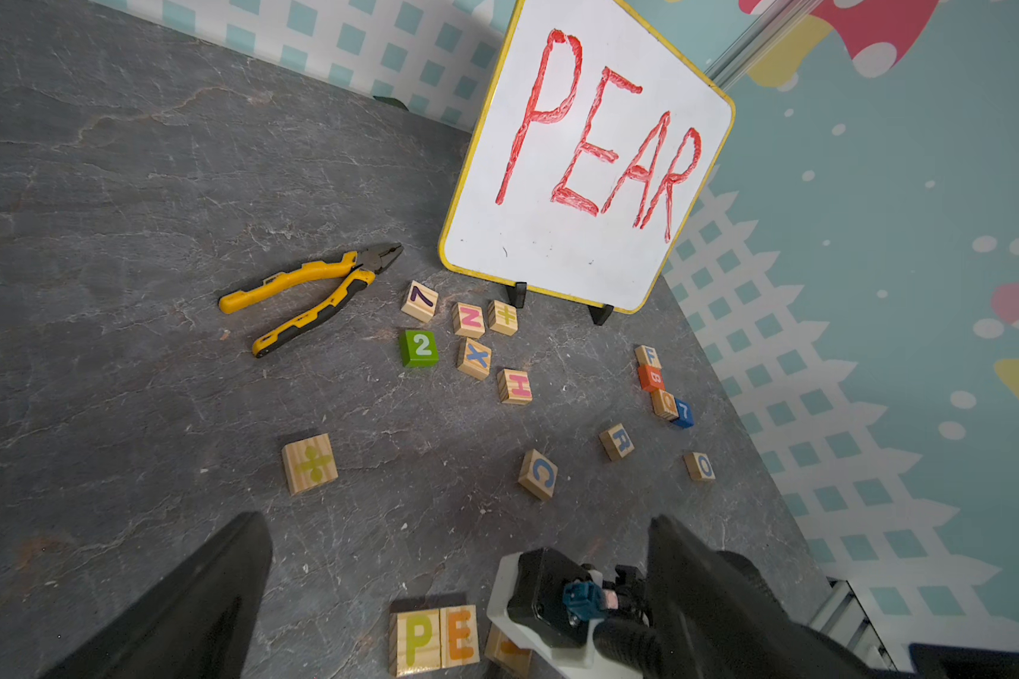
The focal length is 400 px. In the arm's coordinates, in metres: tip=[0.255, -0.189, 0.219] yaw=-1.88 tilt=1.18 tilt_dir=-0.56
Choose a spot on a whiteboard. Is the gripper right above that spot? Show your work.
Whiteboard: at (562, 239)
Where the gripper would land: (280, 594)
Offset right in the picture ≈ 0.220 m
Offset up in the picture ≈ 0.324 m
Picture right, in the arm's axes = (cos(yaw), sin(yaw)) = (cos(-1.88), sin(-1.88)) = (-0.304, -0.953)
Picture up, in the arm's axes = (-sin(yaw), cos(yaw)) = (0.953, -0.304)
Move = offset right · picture right + offset up · picture up = 0.220 · (-0.304, -0.953) + 0.324 · (0.953, -0.304) = (0.242, -0.308) m
Target = tip + move = (0.255, -0.189) + (0.242, -0.308) = (0.497, -0.497) m
Length of the move = √(0.242² + (-0.308)²) = 0.392 m
Lined up (within 0.02 m)? 0.392 ≥ 0.02, so no
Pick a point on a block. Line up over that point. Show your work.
Block: at (308, 457)
Where the gripper would land: (280, 594)
Offset right in the picture ≈ -0.003 m
Offset up in the picture ≈ 0.072 m
Picture right, in the arm's axes = (cos(yaw), sin(yaw)) = (cos(-1.88), sin(-1.88)) = (-0.304, -0.953)
Picture up, in the arm's axes = (-sin(yaw), cos(yaw)) = (0.953, -0.304)
Move = offset right · picture right + offset up · picture up = -0.003 · (-0.304, -0.953) + 0.072 · (0.953, -0.304) = (0.070, -0.019) m
Target = tip + move = (0.255, -0.189) + (0.070, -0.019) = (0.325, -0.208) m
Length of the move = √(0.070² + (-0.019)²) = 0.073 m
Lined up to begin with (within 0.02 m)? 0.073 ≥ 0.02, so no
